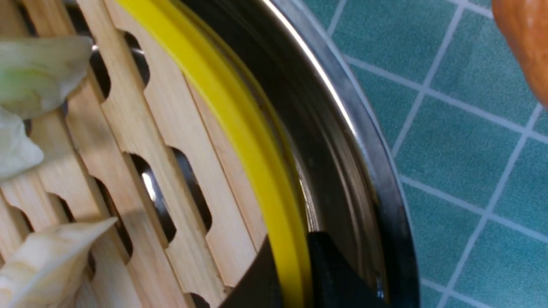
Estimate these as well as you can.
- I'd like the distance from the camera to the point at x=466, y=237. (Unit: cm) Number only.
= 16.8
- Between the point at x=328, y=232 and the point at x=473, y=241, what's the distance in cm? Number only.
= 8.6
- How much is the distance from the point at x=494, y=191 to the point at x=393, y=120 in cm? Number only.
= 5.2
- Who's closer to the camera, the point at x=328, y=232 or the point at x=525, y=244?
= point at x=328, y=232
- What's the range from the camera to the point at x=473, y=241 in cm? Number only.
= 16.8
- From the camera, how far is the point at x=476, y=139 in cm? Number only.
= 16.3
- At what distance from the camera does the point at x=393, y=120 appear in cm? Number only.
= 16.7
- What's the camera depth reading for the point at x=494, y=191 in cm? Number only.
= 16.5
